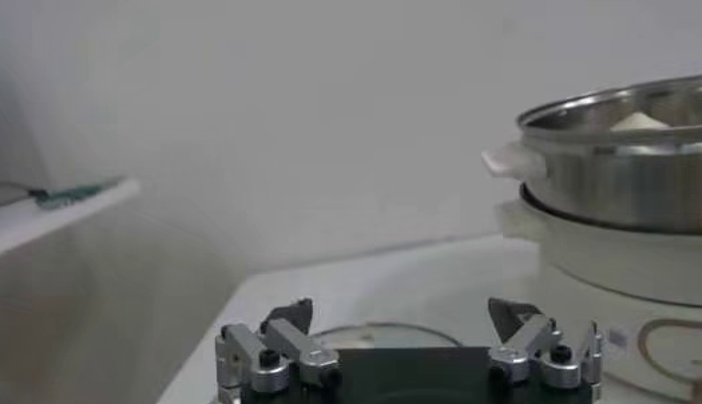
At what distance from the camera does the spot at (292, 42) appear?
In this image, the depth of the spot at (292, 42) is roughly 67.2 cm.
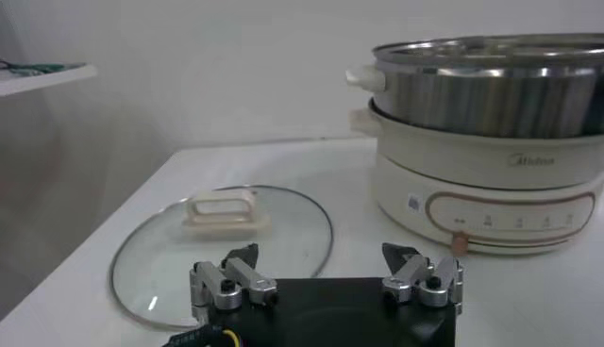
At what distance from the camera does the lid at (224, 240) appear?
In this image, the depth of the lid at (224, 240) is roughly 41.6 cm.
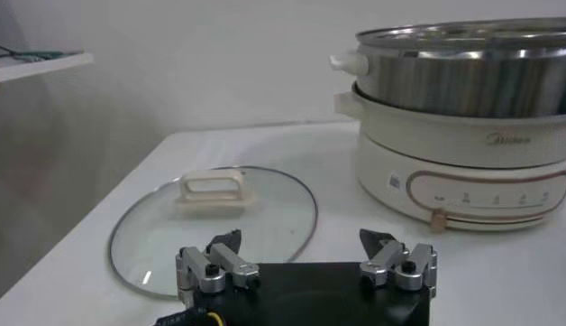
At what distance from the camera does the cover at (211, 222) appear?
In this image, the depth of the cover at (211, 222) is roughly 41.1 cm.
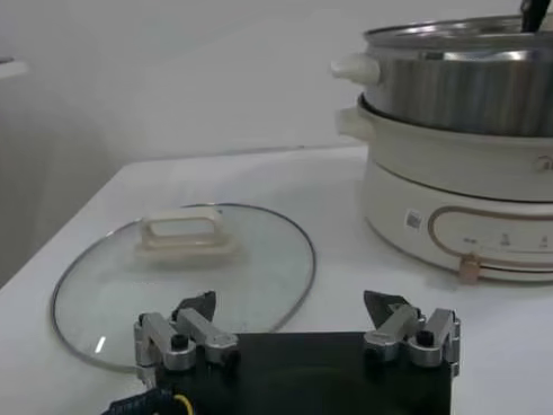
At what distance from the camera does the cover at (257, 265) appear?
In this image, the depth of the cover at (257, 265) is roughly 40.8 cm.
